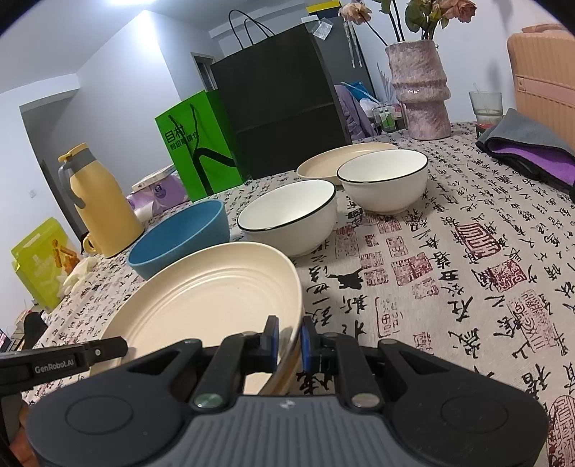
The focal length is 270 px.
lens-to-spot at pixel (281,201) distance: 34.1 cm
the spot at pixel (507,199) camera depth: 25.3 cm
3D dist the spot at pixel (507,199) to the spot at pixel (496,277): 15.8 cm
depth diff the spot at pixel (97,146) - the spot at pixel (113,363): 251.5 cm
range the spot at pixel (281,201) to the spot at pixel (88,161): 57.6 cm
depth to the spot at pixel (496,277): 18.1 cm
